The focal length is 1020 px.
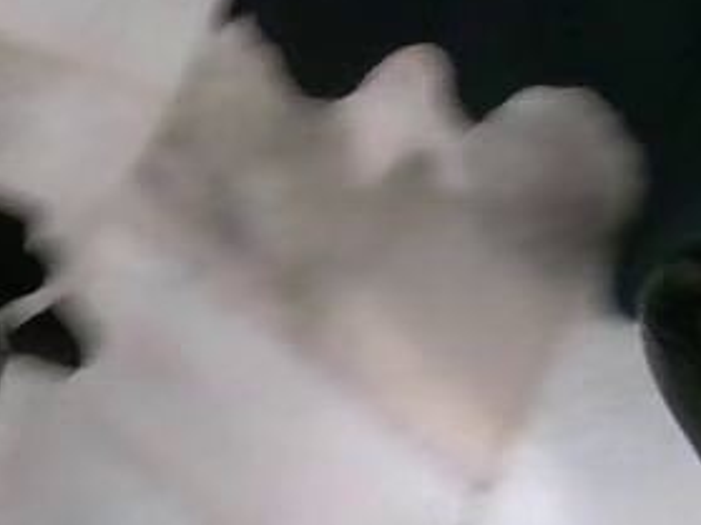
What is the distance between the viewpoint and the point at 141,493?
2.156ft

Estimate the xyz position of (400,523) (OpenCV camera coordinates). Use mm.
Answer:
(30, 163, 638)

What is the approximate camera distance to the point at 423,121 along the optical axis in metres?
0.702

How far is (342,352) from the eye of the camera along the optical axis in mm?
667

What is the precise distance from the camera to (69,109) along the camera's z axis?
0.766 metres

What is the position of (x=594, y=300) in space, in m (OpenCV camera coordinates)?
(0.149, 0.024, 0.660)

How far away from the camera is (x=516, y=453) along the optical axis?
64.2 centimetres

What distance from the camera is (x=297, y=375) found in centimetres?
66.7

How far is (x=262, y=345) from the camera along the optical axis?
2.215 feet

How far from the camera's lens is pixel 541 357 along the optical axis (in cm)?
65.5

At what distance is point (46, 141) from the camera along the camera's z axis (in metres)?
0.761

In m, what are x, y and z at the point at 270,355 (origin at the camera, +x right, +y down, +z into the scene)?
(-0.054, 0.062, 0.672)
